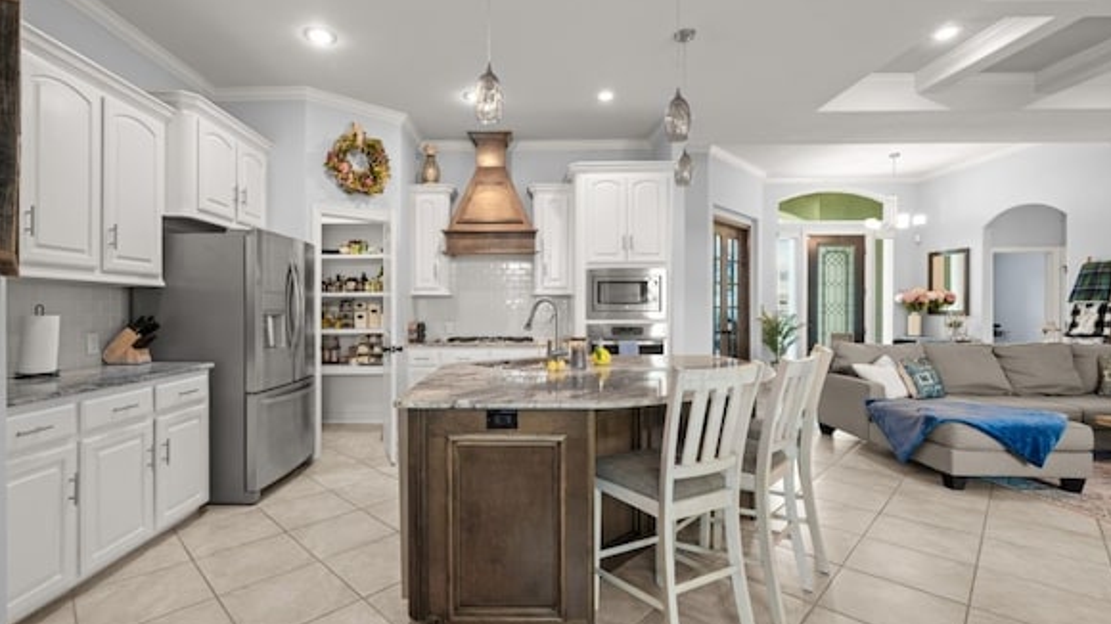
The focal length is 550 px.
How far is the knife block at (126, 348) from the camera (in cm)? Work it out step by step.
Endpoints: (101, 358), (151, 358)
True size ≈ 28.7 cm
Size in pixels = 151 − 101 = 50 px
Distance = focal length × true size / size in pixels = 550 × 28.7 / 50 = 315.7 cm
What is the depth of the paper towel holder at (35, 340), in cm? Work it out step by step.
Endpoints: (39, 303), (34, 376)
True size ≈ 34.0 cm
Size in pixels = √((39 − 34)² + (376 − 303)²) = 73 px
Distance = focal length × true size / size in pixels = 550 × 34.0 / 73 = 256.2 cm
